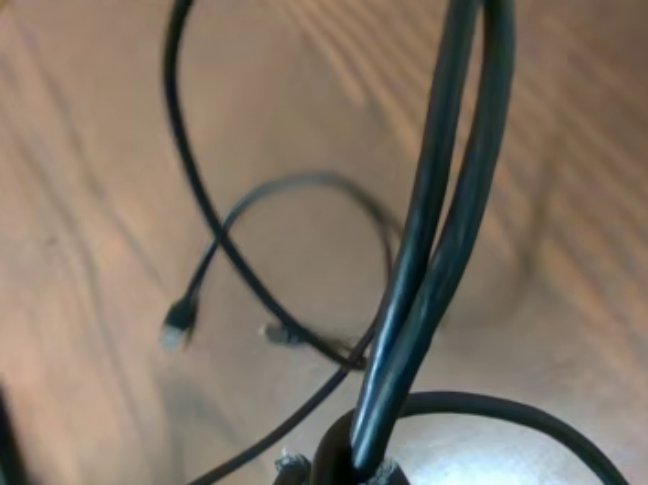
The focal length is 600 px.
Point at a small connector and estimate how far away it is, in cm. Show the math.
Pixel: (183, 308)
Edge pixels: (172, 346), (187, 295)
Span in the image = √((187 - 172)² + (346 - 295)²) = 53 px
Actual span ≈ 3.6 cm
Distance = focal length × actual span / span in the image = 600 × 3.6 / 53 = 40.8 cm
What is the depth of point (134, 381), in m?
0.420
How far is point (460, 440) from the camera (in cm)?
28.6
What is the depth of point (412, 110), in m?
0.327
